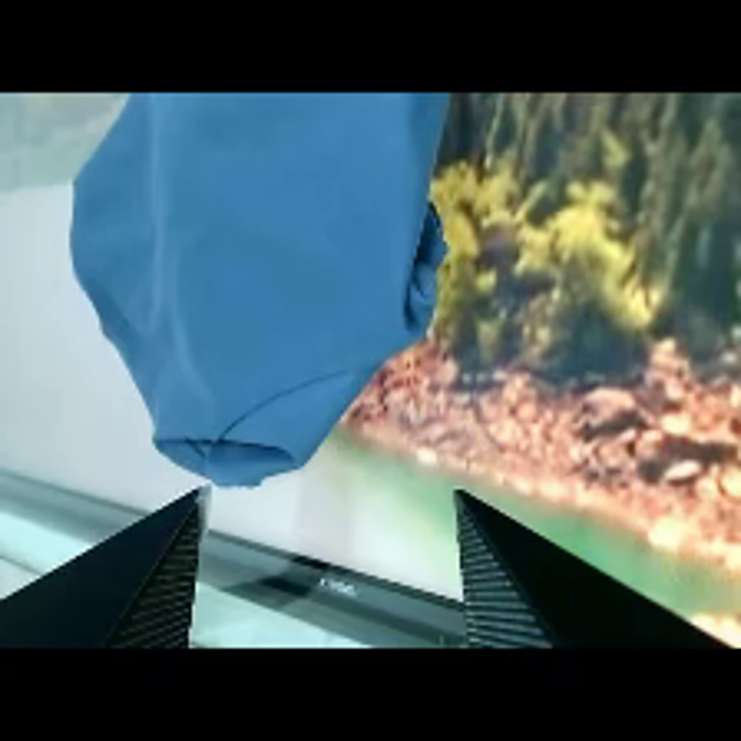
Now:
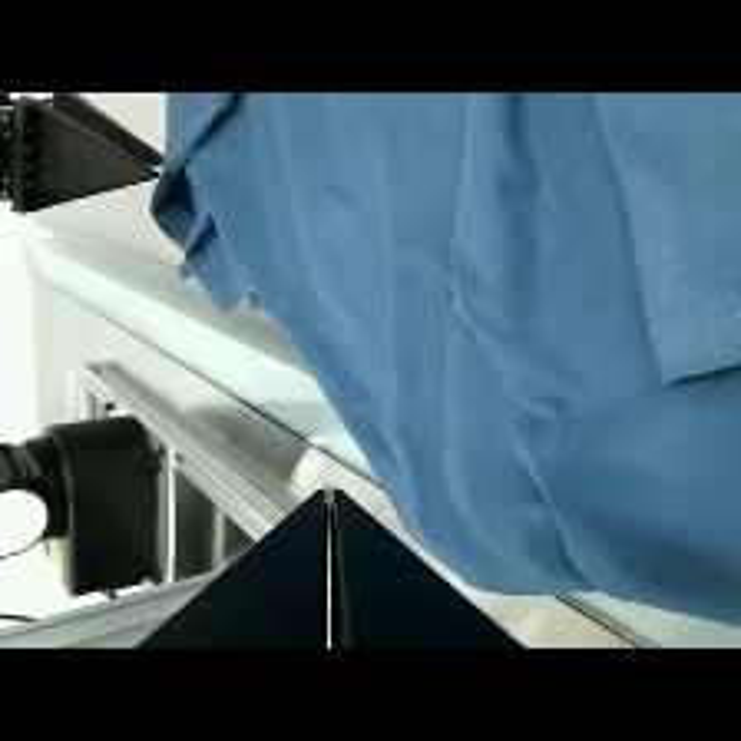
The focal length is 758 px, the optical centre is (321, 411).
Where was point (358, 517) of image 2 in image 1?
on the gripper
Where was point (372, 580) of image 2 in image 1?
on the gripper
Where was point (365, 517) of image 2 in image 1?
on the gripper
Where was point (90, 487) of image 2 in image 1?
out of view
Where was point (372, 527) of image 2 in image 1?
on the gripper
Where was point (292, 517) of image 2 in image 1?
on the gripper
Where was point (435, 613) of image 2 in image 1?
on the gripper
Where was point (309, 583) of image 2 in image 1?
on the gripper
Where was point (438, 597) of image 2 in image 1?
on the gripper
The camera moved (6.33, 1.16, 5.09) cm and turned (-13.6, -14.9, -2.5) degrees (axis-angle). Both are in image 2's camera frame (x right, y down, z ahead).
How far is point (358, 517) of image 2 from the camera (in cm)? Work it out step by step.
Match in image 1: it moves with the camera, so can't triangulate
Estimated depth: about 17.7 cm
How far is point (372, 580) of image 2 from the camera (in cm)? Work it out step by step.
Match in image 1: it moves with the camera, so can't triangulate
Estimated depth: about 14.3 cm
